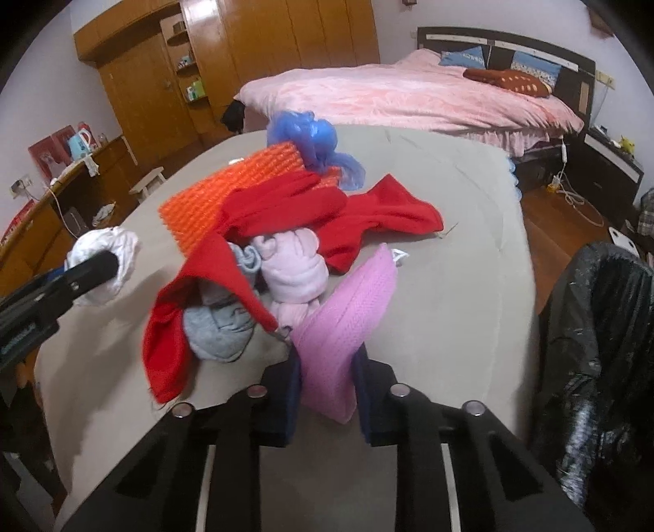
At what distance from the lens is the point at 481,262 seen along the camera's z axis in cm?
15.9

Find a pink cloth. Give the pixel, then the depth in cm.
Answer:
[343,323], 10.6 cm

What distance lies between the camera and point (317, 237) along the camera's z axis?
0.497ft

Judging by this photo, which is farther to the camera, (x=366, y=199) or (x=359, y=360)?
(x=366, y=199)

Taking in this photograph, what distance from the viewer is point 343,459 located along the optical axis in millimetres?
98

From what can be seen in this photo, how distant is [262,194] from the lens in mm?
162

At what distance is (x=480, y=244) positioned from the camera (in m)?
0.17

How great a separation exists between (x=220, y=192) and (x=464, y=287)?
0.629 feet

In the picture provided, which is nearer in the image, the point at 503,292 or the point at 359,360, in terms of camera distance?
the point at 359,360

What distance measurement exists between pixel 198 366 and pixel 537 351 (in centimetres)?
21.7

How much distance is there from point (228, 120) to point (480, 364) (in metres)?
1.93

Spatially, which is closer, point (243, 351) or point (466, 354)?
point (466, 354)

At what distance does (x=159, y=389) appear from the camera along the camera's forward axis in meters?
0.10

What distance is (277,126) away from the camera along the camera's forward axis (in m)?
0.18

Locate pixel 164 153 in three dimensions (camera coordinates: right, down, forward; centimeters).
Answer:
(-226.2, -174.7, 262.3)

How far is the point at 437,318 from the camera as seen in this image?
13.9cm

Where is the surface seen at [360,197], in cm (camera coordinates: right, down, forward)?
(2.9, -7.1, 20.9)

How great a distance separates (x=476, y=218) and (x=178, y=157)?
3.39 metres
